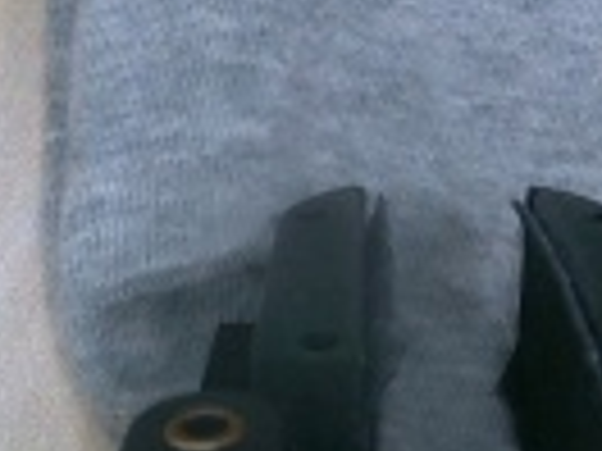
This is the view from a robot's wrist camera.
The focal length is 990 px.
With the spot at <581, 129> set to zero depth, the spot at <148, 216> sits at -0.9 inches.
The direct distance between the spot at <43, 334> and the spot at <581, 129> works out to 2.6 inches.
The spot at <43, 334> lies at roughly 4.3 inches from the camera.
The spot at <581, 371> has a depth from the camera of 2.9 inches.
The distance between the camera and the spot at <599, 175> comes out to 4.4 inches.
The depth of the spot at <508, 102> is 4.3 inches.
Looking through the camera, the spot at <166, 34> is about 3.9 inches away.
